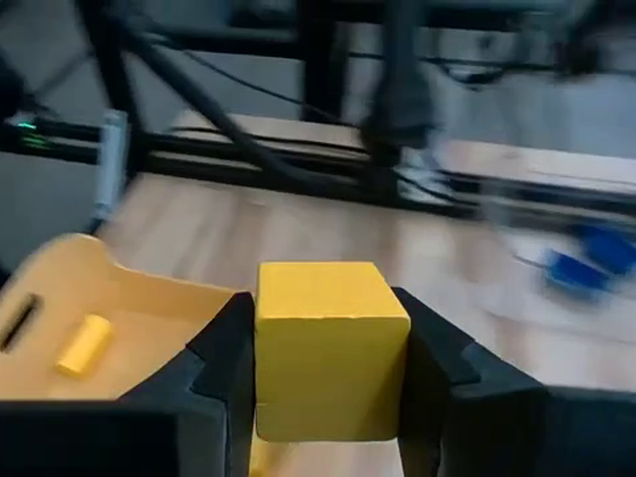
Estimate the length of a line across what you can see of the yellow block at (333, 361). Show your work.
Physical size ≈ 4.0 cm
Edge pixels: (333, 263), (333, 440)
Size in the image = 440 - 263 = 177 px
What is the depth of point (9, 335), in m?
0.384
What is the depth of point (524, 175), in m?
0.613
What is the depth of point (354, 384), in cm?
8.5
